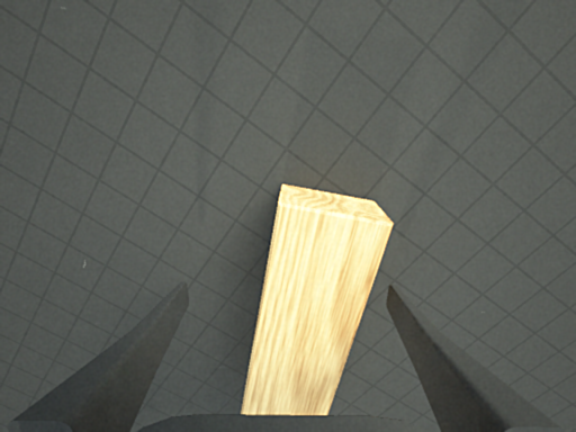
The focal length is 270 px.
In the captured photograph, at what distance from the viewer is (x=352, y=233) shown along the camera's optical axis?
0.10 m

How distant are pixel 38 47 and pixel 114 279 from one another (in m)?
0.11

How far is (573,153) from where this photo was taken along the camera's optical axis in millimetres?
115

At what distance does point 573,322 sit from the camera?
145 mm

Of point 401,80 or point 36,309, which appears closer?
point 401,80

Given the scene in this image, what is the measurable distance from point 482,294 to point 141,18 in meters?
0.20

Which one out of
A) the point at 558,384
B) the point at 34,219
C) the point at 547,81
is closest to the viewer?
the point at 547,81

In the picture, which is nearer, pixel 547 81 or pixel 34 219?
pixel 547 81

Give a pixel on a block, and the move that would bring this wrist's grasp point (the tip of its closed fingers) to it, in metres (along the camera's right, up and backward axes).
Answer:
(312, 299), offset (0.010, 0.002, 0.017)

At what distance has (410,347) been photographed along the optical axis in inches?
4.05

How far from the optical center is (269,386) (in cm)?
12.8

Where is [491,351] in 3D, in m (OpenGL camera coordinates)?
(0.115, -0.077, -0.153)

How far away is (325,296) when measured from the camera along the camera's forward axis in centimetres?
11.0

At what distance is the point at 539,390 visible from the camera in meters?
0.16

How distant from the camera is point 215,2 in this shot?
10.1 centimetres

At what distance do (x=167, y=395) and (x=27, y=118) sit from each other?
0.563 feet

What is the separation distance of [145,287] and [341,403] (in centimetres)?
13.9

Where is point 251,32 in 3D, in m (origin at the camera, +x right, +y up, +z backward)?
(-0.014, 0.070, -0.104)
